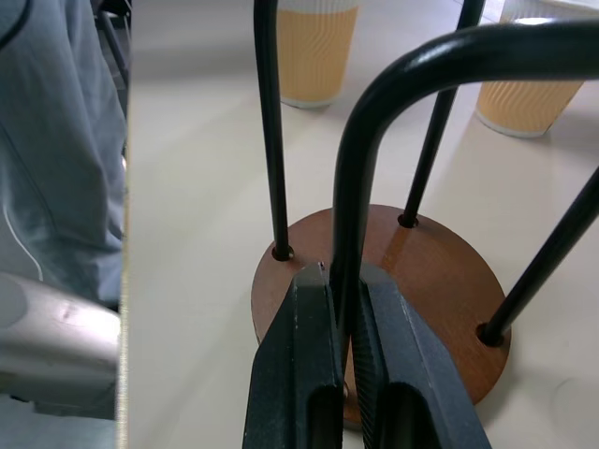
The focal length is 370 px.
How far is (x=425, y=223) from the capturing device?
18.2 centimetres

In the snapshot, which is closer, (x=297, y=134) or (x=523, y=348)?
(x=523, y=348)

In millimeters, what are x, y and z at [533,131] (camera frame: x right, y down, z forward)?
(166, -66, 255)

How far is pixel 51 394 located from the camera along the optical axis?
0.989 feet

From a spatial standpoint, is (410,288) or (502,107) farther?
(502,107)

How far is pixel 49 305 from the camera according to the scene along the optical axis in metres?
0.305

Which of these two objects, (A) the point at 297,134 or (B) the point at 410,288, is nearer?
(B) the point at 410,288

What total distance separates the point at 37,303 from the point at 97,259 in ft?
1.586

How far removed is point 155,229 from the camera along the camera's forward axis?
192mm

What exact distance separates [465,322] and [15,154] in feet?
2.083

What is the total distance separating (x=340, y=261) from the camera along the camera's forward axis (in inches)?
2.92

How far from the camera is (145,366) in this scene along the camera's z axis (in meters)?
0.143

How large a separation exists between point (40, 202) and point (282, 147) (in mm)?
633

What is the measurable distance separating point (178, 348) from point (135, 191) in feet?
0.344

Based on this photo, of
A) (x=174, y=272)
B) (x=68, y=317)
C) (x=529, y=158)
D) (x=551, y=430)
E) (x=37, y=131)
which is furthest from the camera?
(x=37, y=131)

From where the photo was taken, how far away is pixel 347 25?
24.9 centimetres

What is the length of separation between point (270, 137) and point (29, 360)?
0.944ft

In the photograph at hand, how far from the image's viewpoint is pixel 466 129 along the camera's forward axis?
26.8cm

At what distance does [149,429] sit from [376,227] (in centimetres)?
12.6

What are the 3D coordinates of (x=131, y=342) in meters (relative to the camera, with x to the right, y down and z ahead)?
(-0.067, 0.048, 0.150)

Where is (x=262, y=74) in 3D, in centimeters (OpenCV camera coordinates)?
(-0.9, -4.3, 10.5)

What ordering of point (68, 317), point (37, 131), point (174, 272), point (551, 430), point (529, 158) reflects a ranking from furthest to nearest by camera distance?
point (37, 131) → point (68, 317) → point (529, 158) → point (174, 272) → point (551, 430)

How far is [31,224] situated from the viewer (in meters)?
0.625
